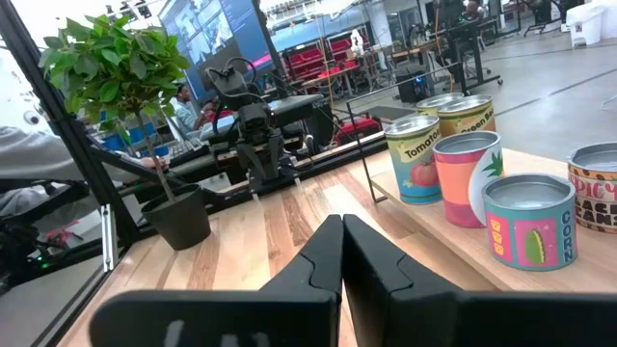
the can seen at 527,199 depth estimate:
25.6 cm
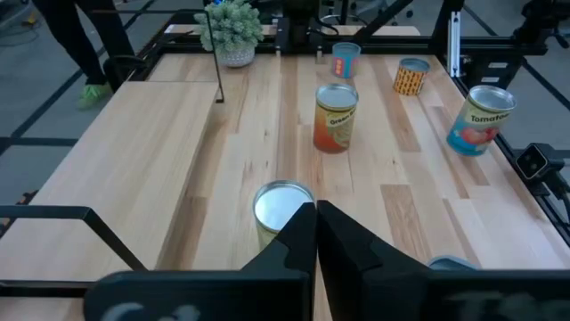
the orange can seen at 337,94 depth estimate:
45.3 cm
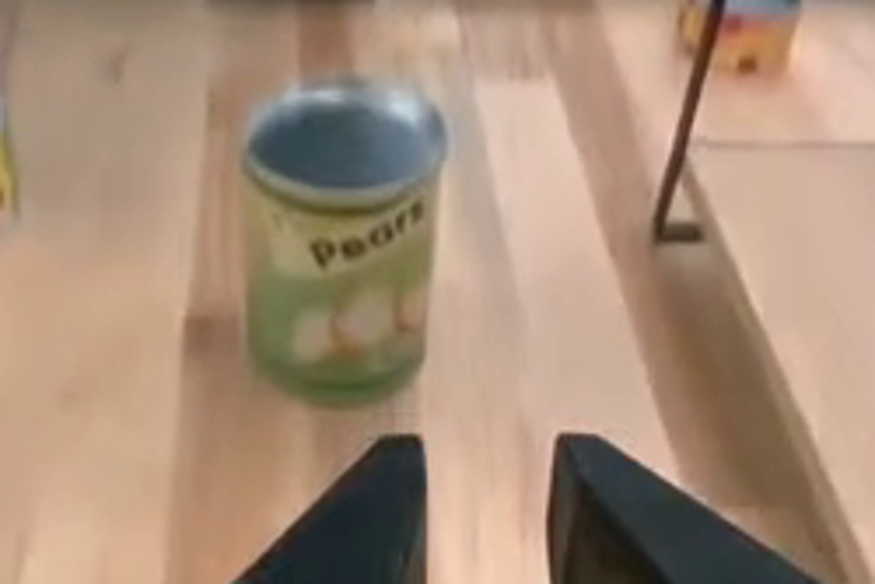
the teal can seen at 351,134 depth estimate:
37.7 cm
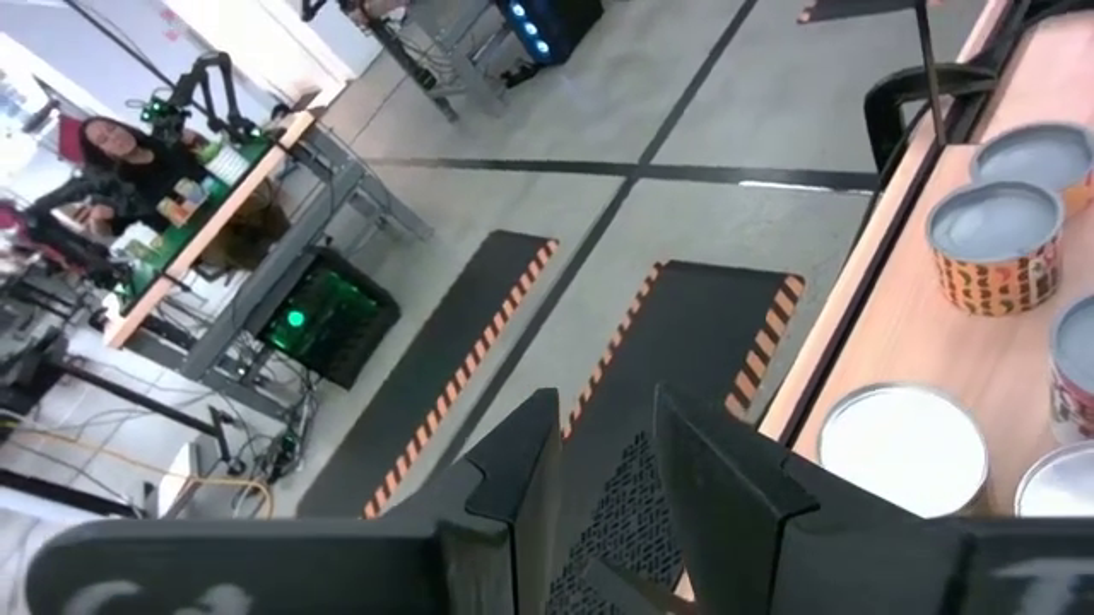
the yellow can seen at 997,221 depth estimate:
32.7 cm
